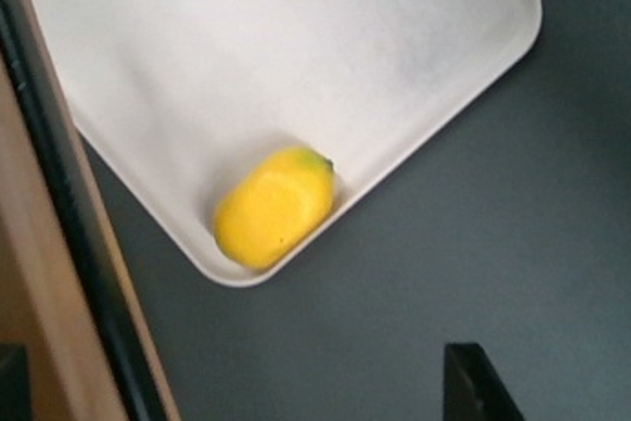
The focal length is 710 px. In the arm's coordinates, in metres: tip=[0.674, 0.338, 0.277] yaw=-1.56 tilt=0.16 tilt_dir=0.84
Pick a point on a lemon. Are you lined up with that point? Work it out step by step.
Lemon: at (284, 200)
Spot straight below the gripper: (311, 197)
Error right in the picture ≈ -0.015 m
Error up in the picture ≈ -0.002 m
Picture right, in the arm's axes = (cos(yaw), sin(yaw)) = (cos(-1.56), sin(-1.56)) = (0.011, -1.000)
Picture up, in the arm's axes = (-sin(yaw), cos(yaw)) = (1.000, 0.011)
Move = error right · picture right + error up · picture up = -0.015 · (0.011, -1.000) + (-0.002) · (1.000, 0.011) = (-0.002, 0.015) m
New position = tip + move = (0.674, 0.338) + (-0.002, 0.015) = (0.672, 0.353) m
Distance to move = √((-0.002)² + 0.015²) = 0.015 m
Lined up (within 0.02 m)? 0.015 < 0.02, so yes
